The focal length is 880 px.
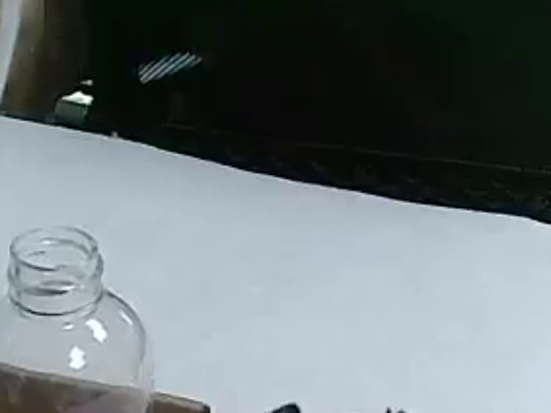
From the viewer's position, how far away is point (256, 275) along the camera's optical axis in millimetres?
387

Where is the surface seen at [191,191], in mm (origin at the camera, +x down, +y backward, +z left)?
(-7, -445, 41)

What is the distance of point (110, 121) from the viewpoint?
68.1cm

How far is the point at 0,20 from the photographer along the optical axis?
4.570 ft

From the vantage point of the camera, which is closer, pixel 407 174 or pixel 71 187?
pixel 71 187

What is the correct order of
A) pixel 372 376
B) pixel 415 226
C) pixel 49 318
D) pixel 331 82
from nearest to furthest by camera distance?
pixel 49 318, pixel 372 376, pixel 415 226, pixel 331 82

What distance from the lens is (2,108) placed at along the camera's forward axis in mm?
1447

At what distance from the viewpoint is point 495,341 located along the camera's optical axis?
1.179 feet

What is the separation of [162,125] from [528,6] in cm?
27.5

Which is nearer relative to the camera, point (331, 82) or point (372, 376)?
point (372, 376)

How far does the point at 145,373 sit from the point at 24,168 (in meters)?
0.264

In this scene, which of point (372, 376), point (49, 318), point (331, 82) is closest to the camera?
point (49, 318)

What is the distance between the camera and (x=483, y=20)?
53.7 cm

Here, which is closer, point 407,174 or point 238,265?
point 238,265

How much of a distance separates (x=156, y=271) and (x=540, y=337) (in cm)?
16.7

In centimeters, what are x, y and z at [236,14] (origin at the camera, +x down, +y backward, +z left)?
(-12.4, -59.4, 2.4)

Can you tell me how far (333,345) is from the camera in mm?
347

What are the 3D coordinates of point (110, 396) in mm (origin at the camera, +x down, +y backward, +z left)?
(43, -201, 38)

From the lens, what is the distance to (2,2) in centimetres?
138.9

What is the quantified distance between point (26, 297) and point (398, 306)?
0.693 feet

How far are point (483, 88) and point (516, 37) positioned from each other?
36 millimetres

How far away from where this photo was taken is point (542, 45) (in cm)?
53.3

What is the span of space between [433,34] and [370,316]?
0.803 ft
